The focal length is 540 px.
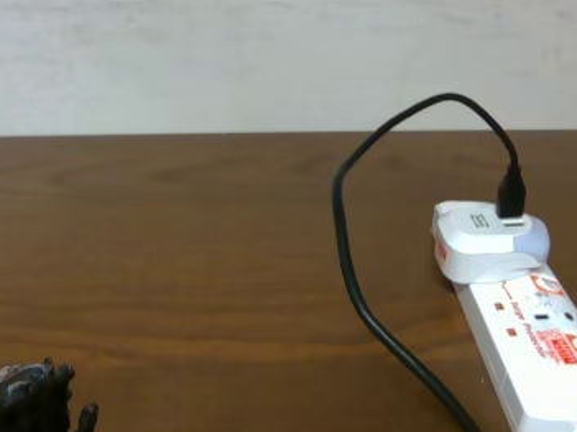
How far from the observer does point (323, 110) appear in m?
0.602

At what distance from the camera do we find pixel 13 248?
43.0 cm

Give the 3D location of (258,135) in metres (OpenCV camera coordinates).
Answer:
(-0.032, -0.091, 0.609)

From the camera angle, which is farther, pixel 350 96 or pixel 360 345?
pixel 350 96

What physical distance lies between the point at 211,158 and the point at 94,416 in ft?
1.072

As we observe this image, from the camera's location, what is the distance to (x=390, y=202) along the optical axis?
469 millimetres

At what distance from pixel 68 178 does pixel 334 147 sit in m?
0.271

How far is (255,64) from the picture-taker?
22.66 inches

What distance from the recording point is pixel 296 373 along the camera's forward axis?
309 millimetres

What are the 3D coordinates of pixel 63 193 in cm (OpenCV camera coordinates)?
(-20.8, -2.1, 50.8)

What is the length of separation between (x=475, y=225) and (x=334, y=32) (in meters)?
0.307

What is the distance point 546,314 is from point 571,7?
0.388 meters

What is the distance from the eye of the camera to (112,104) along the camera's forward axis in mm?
600

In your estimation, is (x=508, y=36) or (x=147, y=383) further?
(x=508, y=36)

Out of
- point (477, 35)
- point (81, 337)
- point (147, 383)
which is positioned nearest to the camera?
point (147, 383)

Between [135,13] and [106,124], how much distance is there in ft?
0.424

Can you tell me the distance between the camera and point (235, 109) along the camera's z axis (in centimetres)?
60.2

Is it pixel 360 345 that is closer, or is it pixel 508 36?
pixel 360 345

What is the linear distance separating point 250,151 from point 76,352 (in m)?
0.296

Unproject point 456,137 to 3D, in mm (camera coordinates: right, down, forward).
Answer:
(189, -89, 589)

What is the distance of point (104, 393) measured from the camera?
30.3cm

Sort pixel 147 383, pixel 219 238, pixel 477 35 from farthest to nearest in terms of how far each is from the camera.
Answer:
pixel 477 35, pixel 219 238, pixel 147 383

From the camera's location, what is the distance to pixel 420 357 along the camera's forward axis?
1.033 ft
